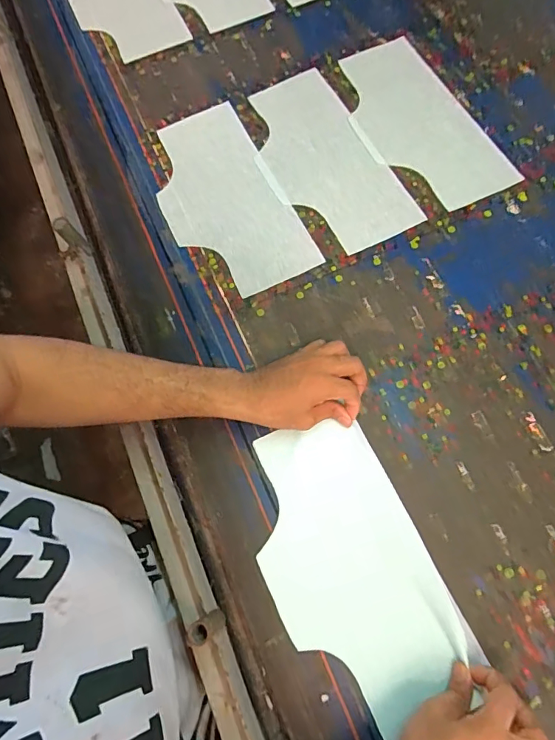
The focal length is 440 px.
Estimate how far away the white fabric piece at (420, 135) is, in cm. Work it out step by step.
Endpoints: (352, 55), (476, 202)
Physical size: about 29.2 cm
Apparent size = sqrt((476 - 352)^2 + (202 - 55)^2) = 192 px
Distance = focal length * physical size / apparent size = 440 * 29.2 / 192 = 66.9 cm
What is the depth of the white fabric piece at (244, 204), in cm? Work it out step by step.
Endpoints: (170, 124), (270, 288)
Physical size: about 27.6 cm
Apparent size = sqrt((270 - 170)^2 + (288 - 124)^2) = 192 px
Distance = focal length * physical size / apparent size = 440 * 27.6 / 192 = 63.2 cm
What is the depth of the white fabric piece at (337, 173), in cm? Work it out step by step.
Endpoints: (265, 89), (379, 243)
Physical size: about 28.2 cm
Apparent size = sqrt((379 - 265)^2 + (243 - 89)^2) = 192 px
Distance = focal length * physical size / apparent size = 440 * 28.2 / 192 = 64.6 cm
